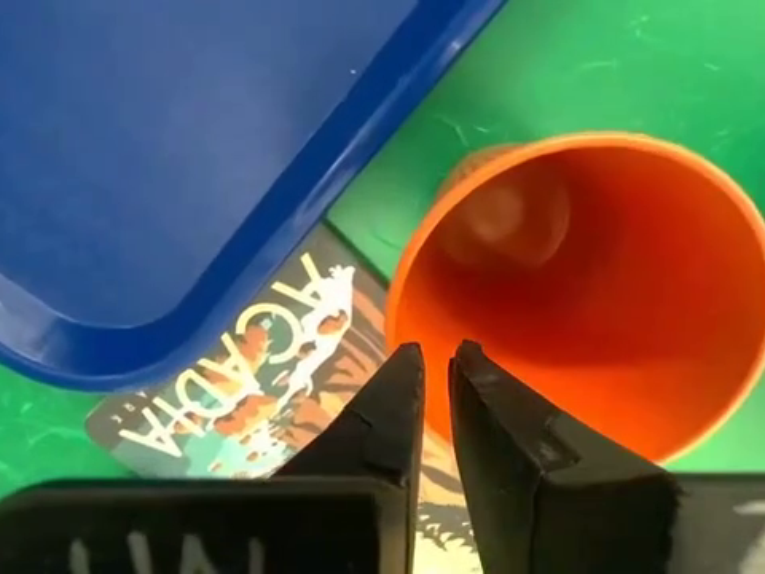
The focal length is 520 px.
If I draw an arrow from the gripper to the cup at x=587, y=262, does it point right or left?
right
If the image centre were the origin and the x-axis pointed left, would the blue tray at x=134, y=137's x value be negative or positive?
positive
